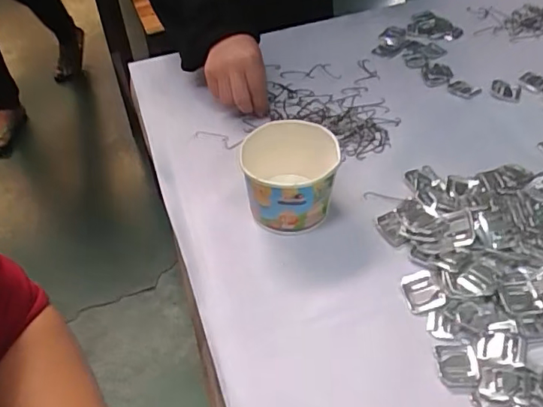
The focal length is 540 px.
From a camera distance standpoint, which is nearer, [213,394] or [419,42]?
[213,394]

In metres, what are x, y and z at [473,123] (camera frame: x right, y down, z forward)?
(0.233, -0.092, 0.633)

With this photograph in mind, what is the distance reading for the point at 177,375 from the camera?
49.53 inches

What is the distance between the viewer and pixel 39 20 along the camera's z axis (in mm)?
2221

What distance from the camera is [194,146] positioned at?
62.5 centimetres

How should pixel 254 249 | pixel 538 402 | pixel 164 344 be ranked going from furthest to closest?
pixel 164 344, pixel 254 249, pixel 538 402

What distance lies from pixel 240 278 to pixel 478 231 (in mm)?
222

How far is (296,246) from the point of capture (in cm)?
52.2

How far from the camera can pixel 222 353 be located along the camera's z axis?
44.6 cm

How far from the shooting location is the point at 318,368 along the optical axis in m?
0.427

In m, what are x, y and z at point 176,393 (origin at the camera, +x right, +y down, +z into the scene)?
(-0.220, 0.436, 1.227)

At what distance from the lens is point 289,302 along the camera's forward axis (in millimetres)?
474

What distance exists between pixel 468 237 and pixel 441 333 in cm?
10.4

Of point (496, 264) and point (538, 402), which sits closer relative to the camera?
point (538, 402)

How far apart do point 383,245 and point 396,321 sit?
8.2cm

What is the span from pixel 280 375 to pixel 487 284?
18.7cm

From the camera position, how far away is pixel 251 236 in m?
0.528

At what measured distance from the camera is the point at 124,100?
6.674 feet

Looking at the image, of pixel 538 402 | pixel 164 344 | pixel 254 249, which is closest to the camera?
pixel 538 402

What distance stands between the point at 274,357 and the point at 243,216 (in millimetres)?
158

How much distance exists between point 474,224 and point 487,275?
59mm

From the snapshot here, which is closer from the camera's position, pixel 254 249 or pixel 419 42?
pixel 254 249

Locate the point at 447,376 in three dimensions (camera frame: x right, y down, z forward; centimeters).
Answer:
(13.3, 13.2, 41.6)
